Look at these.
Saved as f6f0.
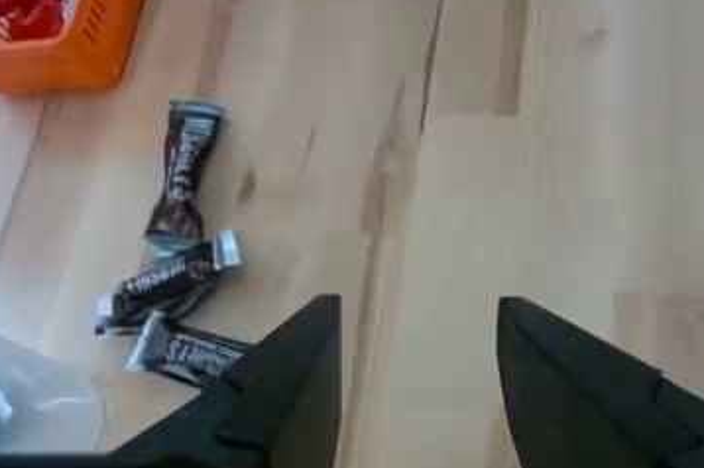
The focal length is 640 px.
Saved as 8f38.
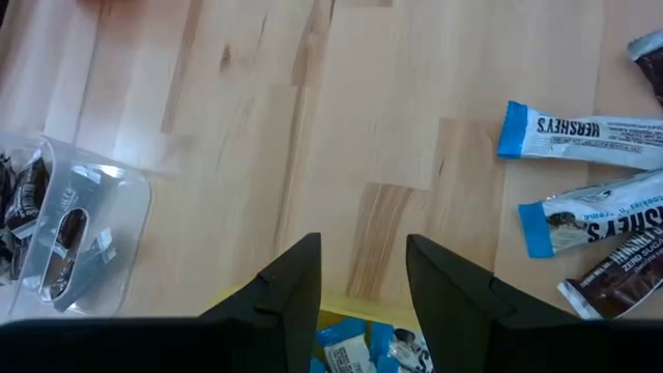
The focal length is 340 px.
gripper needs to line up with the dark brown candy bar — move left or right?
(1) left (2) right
(2) right

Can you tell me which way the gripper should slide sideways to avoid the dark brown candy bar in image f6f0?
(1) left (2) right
(2) right

